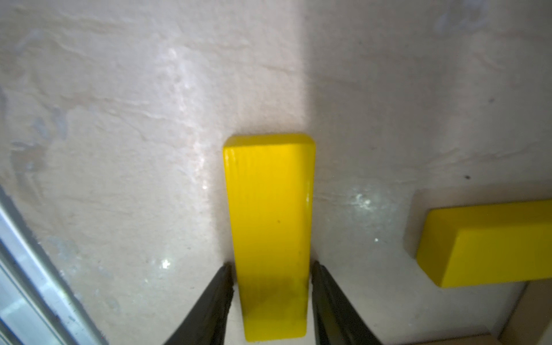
TCP lateral offset to the bright yellow flat wooden plank at pixel <268, 208>:
left by 0.2 cm
the bright yellow flat wooden plank at pixel <268, 208> above/below tool axis (wrist cam):
up by 4.4 cm
